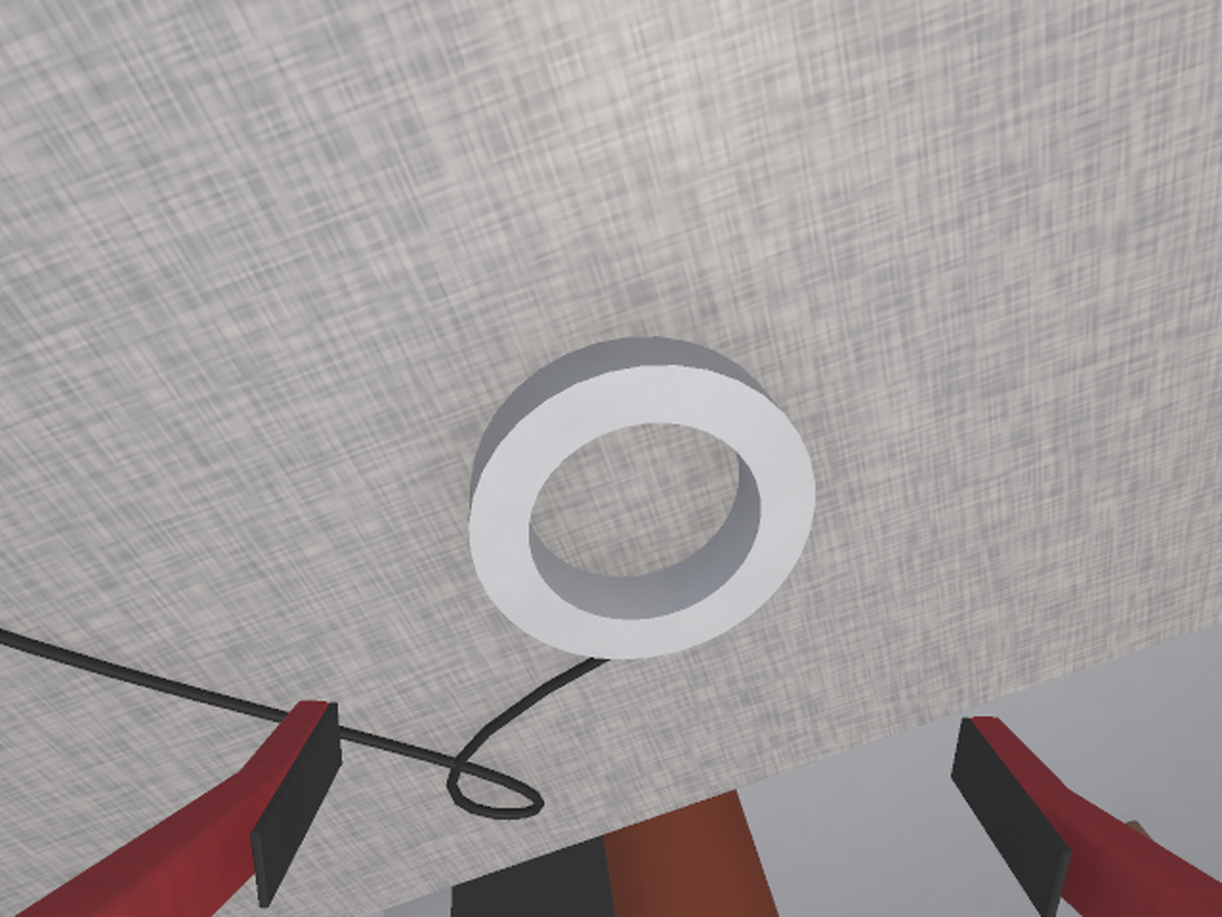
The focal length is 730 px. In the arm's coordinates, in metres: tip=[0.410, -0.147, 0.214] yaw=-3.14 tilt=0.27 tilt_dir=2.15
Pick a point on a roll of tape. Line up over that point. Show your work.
Roll of tape: at (673, 593)
Spot straight below the gripper: (573, 418)
Offset right in the image ~ 0.035 m
Offset up in the image ~ -0.064 m
Image right, in the arm's axes = (cos(yaw), sin(yaw)) = (cos(-3.14), sin(-3.14)) = (-1.000, -0.002)
Image up, in the arm's axes = (-sin(yaw), cos(yaw)) = (0.002, -1.000)
Move = offset right * image right + offset up * image up = 0.035 * (-1.000, -0.002) + (-0.064) * (0.002, -1.000) = (-0.035, 0.064) m
Goal = tip + move = (0.410, -0.147) + (-0.035, 0.064) = (0.375, -0.083) m
Distance to move = sqrt((-0.035)**2 + 0.064**2) = 0.073 m
Lined up before moving (within 0.02 m)? 0.073 >= 0.02, so no
